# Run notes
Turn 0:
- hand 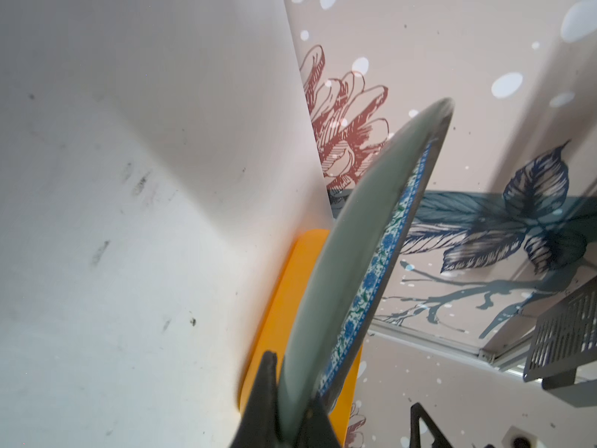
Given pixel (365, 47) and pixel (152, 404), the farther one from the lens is pixel (365, 47).
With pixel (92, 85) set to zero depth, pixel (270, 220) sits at 160 millimetres.
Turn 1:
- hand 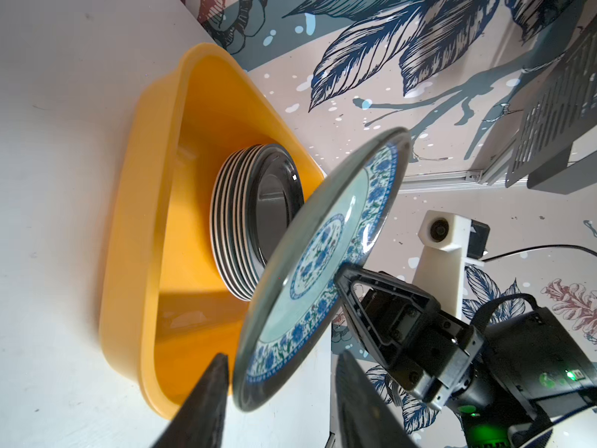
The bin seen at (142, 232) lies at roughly 143 millimetres from the camera.
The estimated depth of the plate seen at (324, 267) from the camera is 177 millimetres.
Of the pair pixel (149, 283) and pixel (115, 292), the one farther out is pixel (115, 292).
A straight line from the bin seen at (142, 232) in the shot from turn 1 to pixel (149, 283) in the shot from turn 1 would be 31 millimetres long.
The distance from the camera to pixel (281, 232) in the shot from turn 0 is 287 millimetres.
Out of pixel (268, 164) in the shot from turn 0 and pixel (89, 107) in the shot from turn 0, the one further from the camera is pixel (268, 164) in the shot from turn 0.
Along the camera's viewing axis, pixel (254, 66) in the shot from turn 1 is 353 millimetres out.
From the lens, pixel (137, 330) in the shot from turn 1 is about 131 millimetres away.
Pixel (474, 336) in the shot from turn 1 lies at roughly 195 millimetres from the camera.
